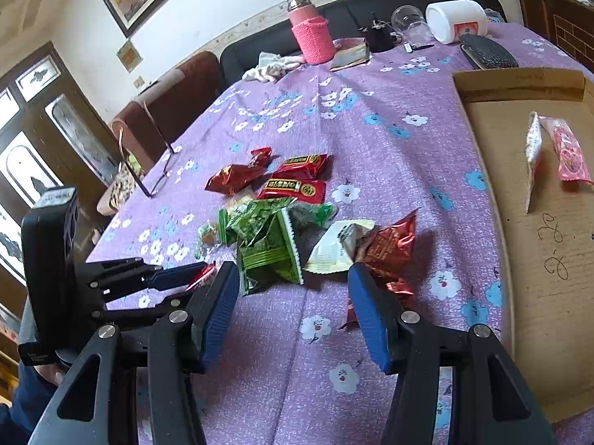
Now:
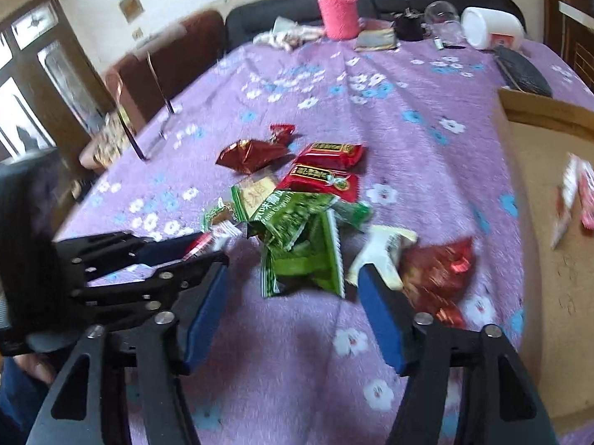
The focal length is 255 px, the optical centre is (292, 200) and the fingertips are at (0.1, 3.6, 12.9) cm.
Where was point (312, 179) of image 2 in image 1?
[281, 190]
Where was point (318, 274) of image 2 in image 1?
[280, 266]
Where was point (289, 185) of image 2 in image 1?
[262, 197]
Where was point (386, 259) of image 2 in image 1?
[338, 246]
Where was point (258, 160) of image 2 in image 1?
[239, 181]
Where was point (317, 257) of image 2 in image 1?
[276, 250]
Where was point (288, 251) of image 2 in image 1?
[250, 247]
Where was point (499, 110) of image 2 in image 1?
[455, 92]
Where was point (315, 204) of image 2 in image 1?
[276, 208]
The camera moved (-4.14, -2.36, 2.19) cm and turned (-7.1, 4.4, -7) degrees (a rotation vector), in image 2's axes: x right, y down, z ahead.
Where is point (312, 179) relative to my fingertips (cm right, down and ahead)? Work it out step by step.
Match in image 1: (281, 190)
Lens distortion: small
With the camera's turn undone = (281, 190) rotated by (7.1, -4.4, 7) degrees = (264, 155)
Parallax in x = 264 − 312 = -48 px
Pixels from centre = 264 − 292 = -28 px
Depth = (focal length × move right − pixels from centre × move ahead) / parallax = (255 × (-4.14) − (-28) × 2.19) / (-48) = (-1055.7 − (-61.32)) / (-48) = -994.38 / (-48) = 20.7 cm
Right of the camera = (x − centre x) × depth / focal length = (312 − 292) × 20.7 / 255 = 1.6 cm
Down from the camera = (y − centre y) × depth / focal length = (179 − 200) × 20.7 / 255 = -1.7 cm
Offset = (right, down, depth) − fingertips = (1.6, -1.7, 20.7) − (0.1, 3.6, 12.9) = (1.5, -5.3, 7.8) cm
Between the fingers? no
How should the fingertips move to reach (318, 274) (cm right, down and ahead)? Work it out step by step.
Match in image 1: (280, 266)
Lens distortion: small
With the camera's turn undone = (280, 266) rotated by (7.1, -4.4, 7) degrees = (255, 231)
Parallax in x = 255 − 318 = -63 px
Pixels from centre = 255 − 292 = -37 px
Depth = (focal length × move right − pixels from centre × move ahead) / parallax = (255 × (-4.14) − (-37) × 2.19) / (-63) = (-1055.7 − (-81.03)) / (-63) = -974.67 / (-63) = 15.5 cm
Right of the camera ≈ 1.7 cm
Down from the camera ≈ 4.6 cm
Offset = (right, down, depth) − fingertips = (1.7, 4.6, 15.5) − (0.1, 3.6, 12.9) = (1.6, 1.0, 2.6) cm
Between the fingers? no
